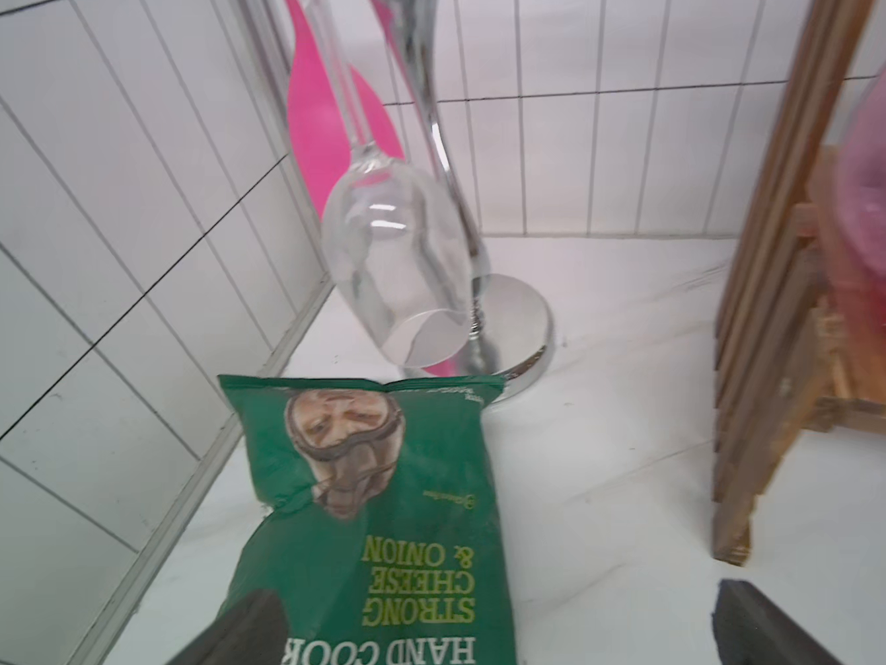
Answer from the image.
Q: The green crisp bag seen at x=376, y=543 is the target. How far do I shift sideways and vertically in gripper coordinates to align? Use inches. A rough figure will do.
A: Shift 2 inches left and 4 inches down.
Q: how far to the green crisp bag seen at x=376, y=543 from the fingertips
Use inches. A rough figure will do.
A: About 6 inches straight-line.
